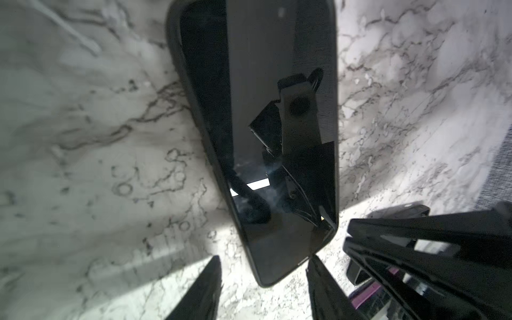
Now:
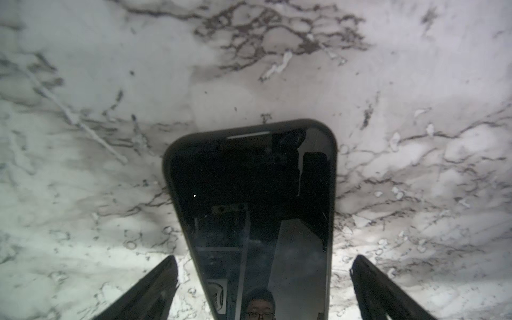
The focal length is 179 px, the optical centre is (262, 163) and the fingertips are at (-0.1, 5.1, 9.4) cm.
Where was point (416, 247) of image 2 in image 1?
[382, 132]
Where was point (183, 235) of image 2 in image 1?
[193, 157]
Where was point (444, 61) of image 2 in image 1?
out of view
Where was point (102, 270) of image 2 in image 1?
[84, 242]
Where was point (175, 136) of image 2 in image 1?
[167, 2]
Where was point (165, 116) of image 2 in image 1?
out of view
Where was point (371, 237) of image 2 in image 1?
[355, 127]
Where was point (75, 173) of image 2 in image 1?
[8, 76]
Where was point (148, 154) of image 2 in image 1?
[131, 37]
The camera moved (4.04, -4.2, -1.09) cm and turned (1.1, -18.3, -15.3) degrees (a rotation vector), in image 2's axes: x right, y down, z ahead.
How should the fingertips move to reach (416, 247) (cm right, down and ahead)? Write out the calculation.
Match in image 1: (382, 132)
Lens distortion: small
Corrected for the turn = (382, 132) rotated by (-1.1, 18.3, 15.3) degrees = (497, 179)
Parallax in x = 497 - 416 = 81 px
Pixels from centre = 497 - 262 = 235 px
Depth = (focal length * move right - pixels from centre * move ahead) / parallax = (179 * 4.04 - 235 * (-1.09)) / 81 = (723.16 - (-256.15)) / 81 = 979.31 / 81 = 12.1 cm
Right of the camera ≈ 10.4 cm
Down from the camera ≈ 5.3 cm
Offset = (right, down, depth) - fingertips = (10.4, 5.3, 12.1) - (-0.1, 5.1, 9.4) = (10.5, 0.2, 2.7) cm
Would closing now pinch that exact spot? no
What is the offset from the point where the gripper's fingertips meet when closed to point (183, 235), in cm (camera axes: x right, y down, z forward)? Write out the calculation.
Match in image 1: (193, 157)
Lens distortion: small
Corrected for the turn = (193, 157) rotated by (-1.1, 18.3, 15.3) degrees = (256, 151)
Parallax in y = 151 - 235 = -84 px
Pixels from centre = 151 - 163 = -12 px
Depth = (focal length * move down - pixels from centre * move ahead) / parallax = (179 * (-4.2) - (-12) * (-1.09)) / (-84) = (-751.8 - 13.08) / (-84) = -764.88 / (-84) = 9.1 cm
Right of the camera ≈ -4.1 cm
Down from the camera ≈ 3.4 cm
Offset = (right, down, depth) - fingertips = (-4.1, 3.4, 9.1) - (-0.1, 5.1, 9.4) = (-4.0, -1.7, -0.3) cm
Would closing now pinch that exact spot? maybe
